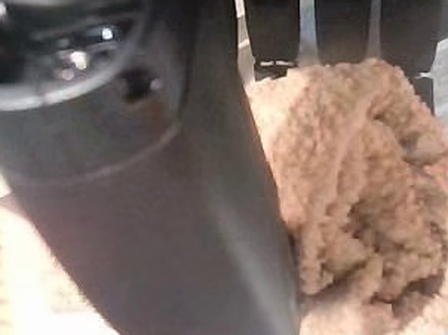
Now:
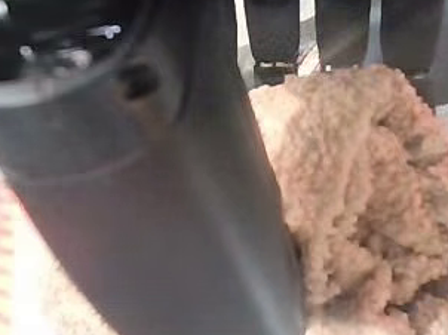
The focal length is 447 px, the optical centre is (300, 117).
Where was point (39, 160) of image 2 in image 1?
on the gripper
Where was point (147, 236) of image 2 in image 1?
on the gripper
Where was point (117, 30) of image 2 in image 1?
on the gripper
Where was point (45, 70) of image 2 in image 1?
on the gripper
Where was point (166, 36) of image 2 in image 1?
on the gripper
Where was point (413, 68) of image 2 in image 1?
on the gripper
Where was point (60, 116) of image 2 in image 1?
on the gripper
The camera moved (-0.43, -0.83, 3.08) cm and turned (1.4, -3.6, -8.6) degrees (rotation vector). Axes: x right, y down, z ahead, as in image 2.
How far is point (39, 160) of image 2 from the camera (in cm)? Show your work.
Same point in image 1: it moves with the camera, so can't triangulate
Depth ≈ 5.8 cm
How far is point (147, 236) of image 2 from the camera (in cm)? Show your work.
Same point in image 1: it moves with the camera, so can't triangulate
Depth ≈ 6.9 cm
